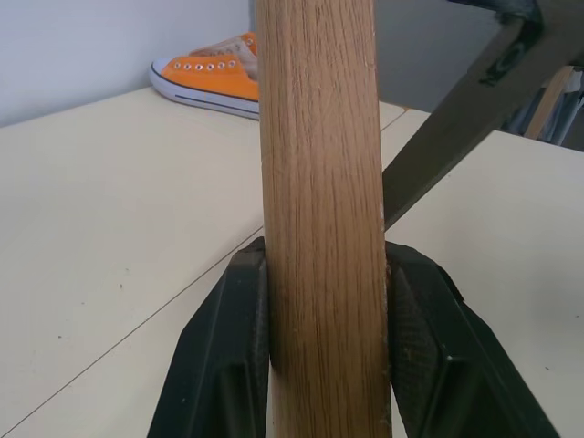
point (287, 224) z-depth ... 81 mm.
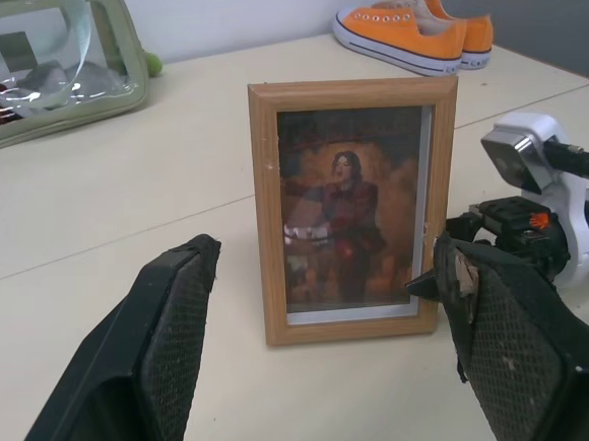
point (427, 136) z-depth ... 222 mm.
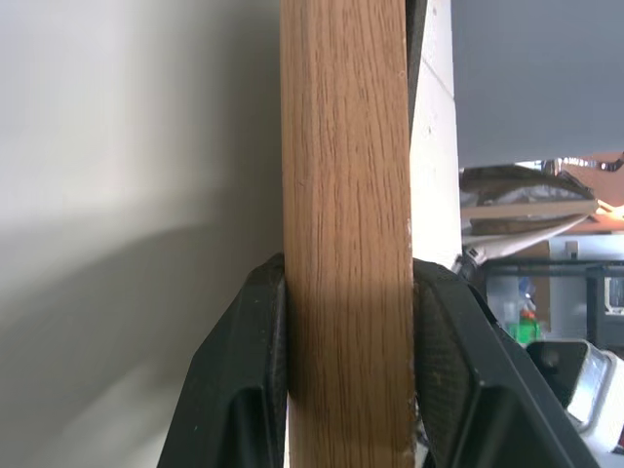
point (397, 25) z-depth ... 82 mm.
